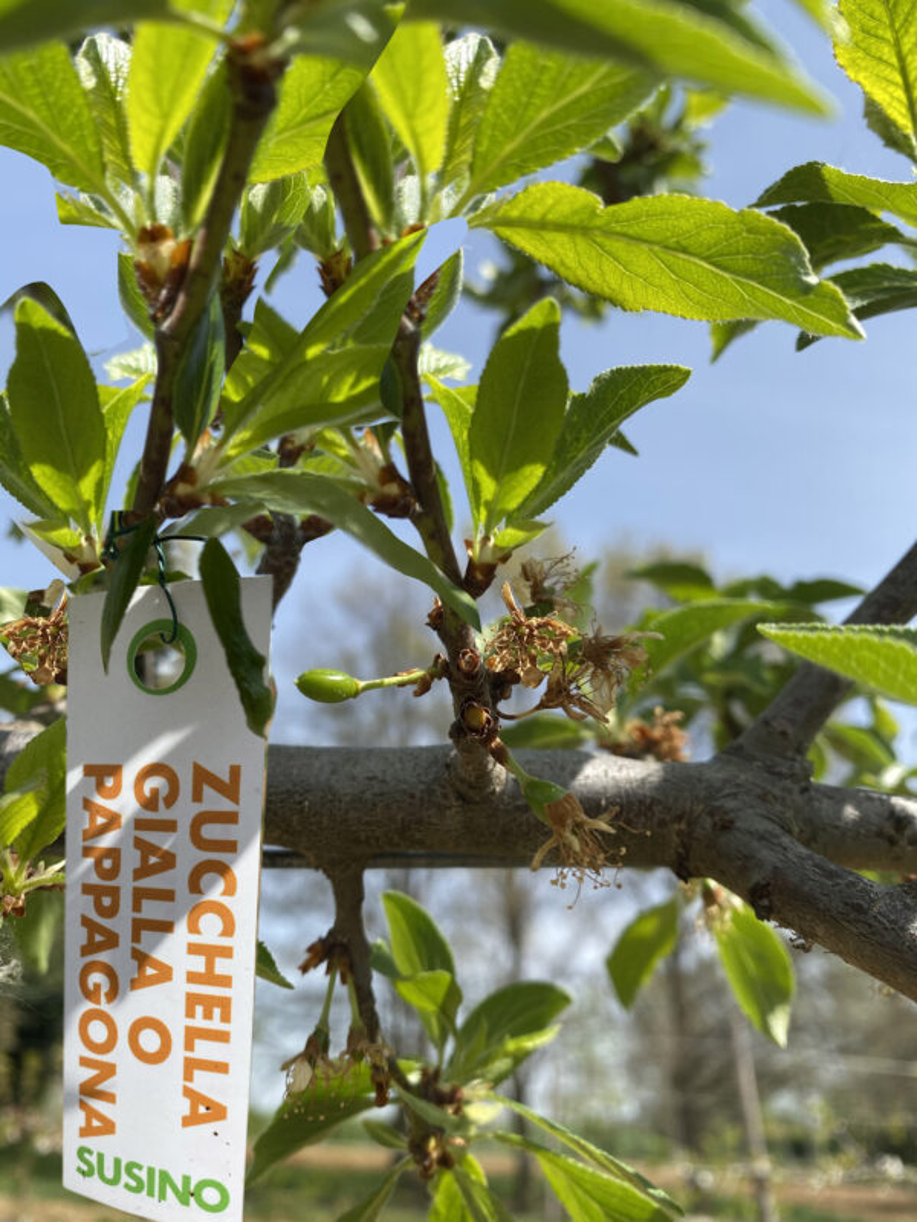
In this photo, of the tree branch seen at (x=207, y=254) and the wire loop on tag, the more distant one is the wire loop on tag.
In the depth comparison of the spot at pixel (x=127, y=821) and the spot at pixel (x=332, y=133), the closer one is the spot at pixel (x=332, y=133).
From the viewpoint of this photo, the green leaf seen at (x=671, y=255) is 25.3cm away.
